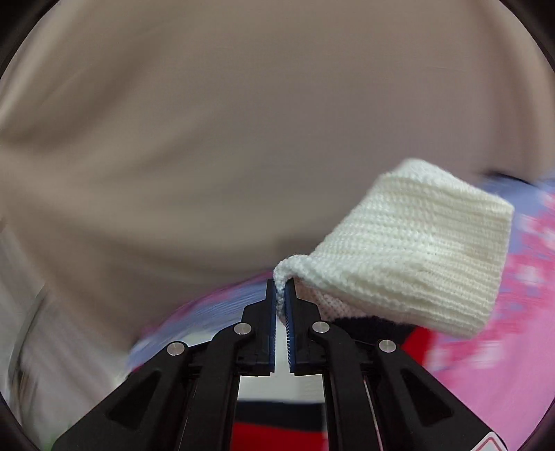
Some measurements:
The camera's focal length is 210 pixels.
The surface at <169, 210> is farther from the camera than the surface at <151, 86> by 11.6 centimetres.
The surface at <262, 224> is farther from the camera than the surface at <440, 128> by 13.1 centimetres.
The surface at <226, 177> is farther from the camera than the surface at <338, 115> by 6.2 centimetres.
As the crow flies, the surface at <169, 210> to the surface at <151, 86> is 18.8 centimetres.
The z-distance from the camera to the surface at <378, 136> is 23.0 centimetres.
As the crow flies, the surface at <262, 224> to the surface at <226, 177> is 9.2 centimetres.
